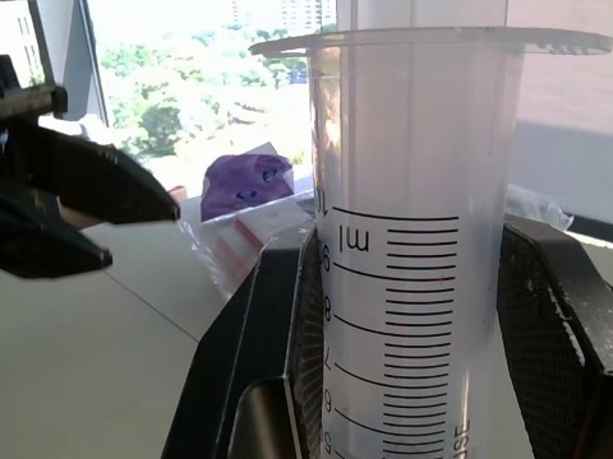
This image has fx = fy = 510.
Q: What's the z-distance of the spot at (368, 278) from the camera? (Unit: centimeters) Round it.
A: 8 centimeters
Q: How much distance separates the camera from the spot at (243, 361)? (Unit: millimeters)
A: 63 millimeters
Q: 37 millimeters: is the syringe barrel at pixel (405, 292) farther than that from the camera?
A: yes
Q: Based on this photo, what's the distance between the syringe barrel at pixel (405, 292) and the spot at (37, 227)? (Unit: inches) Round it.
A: 4 inches
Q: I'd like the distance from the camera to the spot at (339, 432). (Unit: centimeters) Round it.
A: 10 centimeters
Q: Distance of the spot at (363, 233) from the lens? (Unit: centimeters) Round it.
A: 8 centimeters
